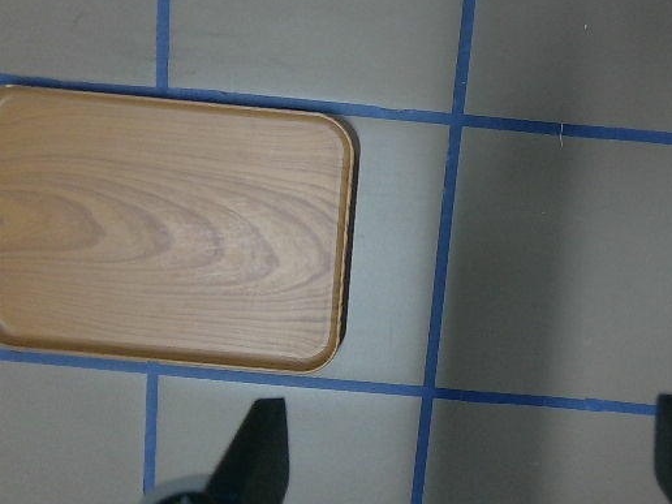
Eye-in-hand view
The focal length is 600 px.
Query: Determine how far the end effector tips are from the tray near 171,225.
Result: about 16.2 inches
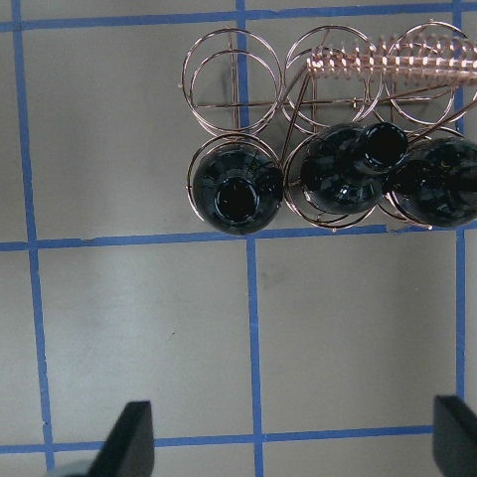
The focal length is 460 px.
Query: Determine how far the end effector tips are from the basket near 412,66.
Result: about 5.5 inches
